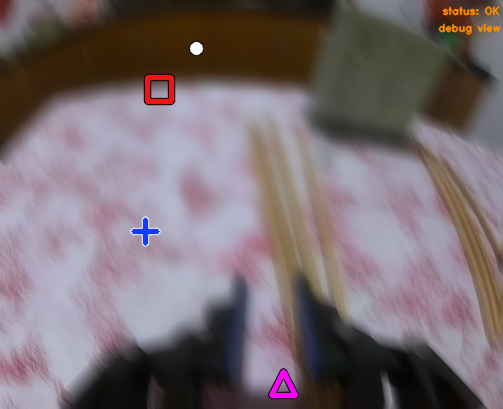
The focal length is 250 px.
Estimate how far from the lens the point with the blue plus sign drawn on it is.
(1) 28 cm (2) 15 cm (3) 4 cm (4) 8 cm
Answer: 2
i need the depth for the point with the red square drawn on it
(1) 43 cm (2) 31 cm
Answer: 2
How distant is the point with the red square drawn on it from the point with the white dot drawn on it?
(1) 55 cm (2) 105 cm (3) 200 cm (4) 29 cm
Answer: 2
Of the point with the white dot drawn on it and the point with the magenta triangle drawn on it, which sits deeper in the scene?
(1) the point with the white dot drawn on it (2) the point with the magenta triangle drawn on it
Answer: 1
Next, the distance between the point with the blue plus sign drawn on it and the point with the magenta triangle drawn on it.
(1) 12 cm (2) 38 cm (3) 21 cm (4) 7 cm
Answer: 1
